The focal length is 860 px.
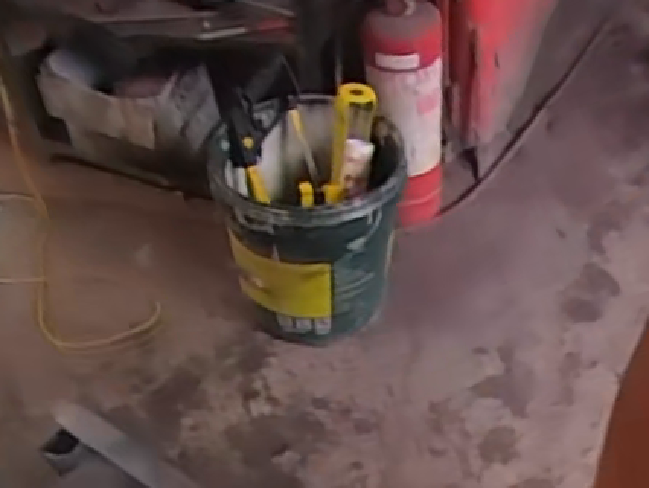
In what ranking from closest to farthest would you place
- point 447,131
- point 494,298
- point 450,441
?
point 450,441, point 494,298, point 447,131

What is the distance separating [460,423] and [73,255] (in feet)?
2.54

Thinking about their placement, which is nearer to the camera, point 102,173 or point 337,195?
point 337,195

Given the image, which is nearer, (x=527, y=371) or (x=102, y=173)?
(x=527, y=371)

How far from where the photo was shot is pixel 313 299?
4.464 ft

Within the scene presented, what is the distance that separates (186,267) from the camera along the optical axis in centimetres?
156.2

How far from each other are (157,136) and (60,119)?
22.5cm

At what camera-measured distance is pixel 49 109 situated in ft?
5.70

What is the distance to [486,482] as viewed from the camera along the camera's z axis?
1228 millimetres

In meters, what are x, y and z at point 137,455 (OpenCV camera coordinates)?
(-0.152, 0.172, 0.703)

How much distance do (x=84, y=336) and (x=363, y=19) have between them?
721 millimetres

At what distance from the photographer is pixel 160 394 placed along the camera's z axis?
1.35 m

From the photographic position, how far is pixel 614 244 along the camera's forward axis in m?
1.52

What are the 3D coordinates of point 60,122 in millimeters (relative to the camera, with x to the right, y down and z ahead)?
(-524, -239, 1765)

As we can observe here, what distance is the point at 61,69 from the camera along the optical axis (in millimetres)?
1662

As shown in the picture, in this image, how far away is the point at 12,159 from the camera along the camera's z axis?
71.22 inches

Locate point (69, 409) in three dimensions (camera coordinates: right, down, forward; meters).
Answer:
(-0.219, 0.143, 0.748)

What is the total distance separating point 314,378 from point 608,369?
0.48 m

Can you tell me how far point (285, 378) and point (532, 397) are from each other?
0.40 m

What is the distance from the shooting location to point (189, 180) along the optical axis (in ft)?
5.56

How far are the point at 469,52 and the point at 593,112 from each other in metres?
0.36

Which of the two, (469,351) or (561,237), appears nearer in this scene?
(469,351)

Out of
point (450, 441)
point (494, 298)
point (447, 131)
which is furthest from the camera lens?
point (447, 131)
